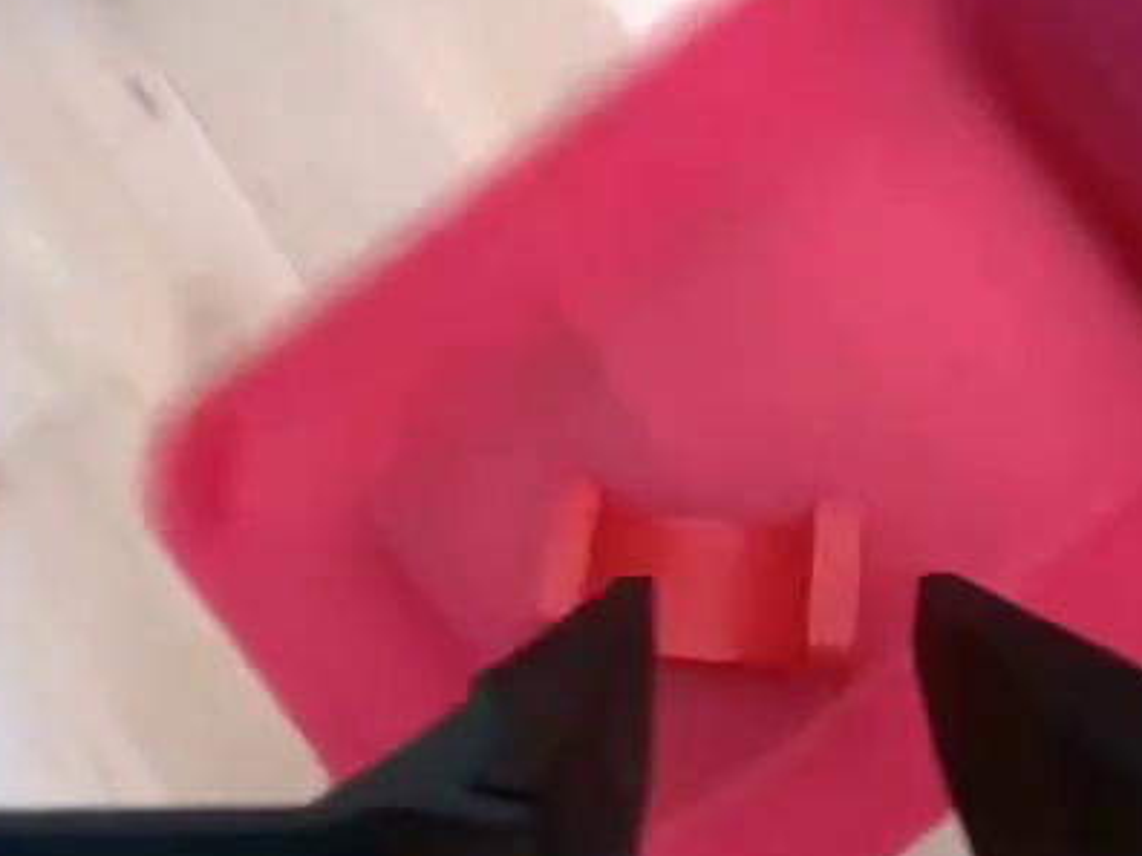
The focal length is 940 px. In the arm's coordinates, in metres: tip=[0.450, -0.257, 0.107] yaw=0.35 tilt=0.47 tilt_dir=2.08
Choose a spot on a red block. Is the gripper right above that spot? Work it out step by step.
Red block: pixel (705, 586)
Spot straight below the gripper: (786, 588)
Gap right in the picture ≈ -0.017 m
Gap up in the picture ≈ 0.000 m
Picture right, in the arm's axes = (cos(yaw), sin(yaw)) = (cos(0.35), sin(0.35)) = (0.939, 0.343)
Picture up, in the arm's axes = (-sin(yaw), cos(yaw)) = (-0.343, 0.939)
Move = gap right × picture right + gap up × picture up = -0.017 × (0.939, 0.343) + 0.000 × (-0.343, 0.939) = (-0.016, -0.006) m
Goal = tip + move = (0.450, -0.257) + (-0.016, -0.006) = (0.434, -0.263) m
Distance to move = √((-0.016)² + (-0.006)²) = 0.017 m
Lined up (within 0.02 m)? 0.017 < 0.02, so yes
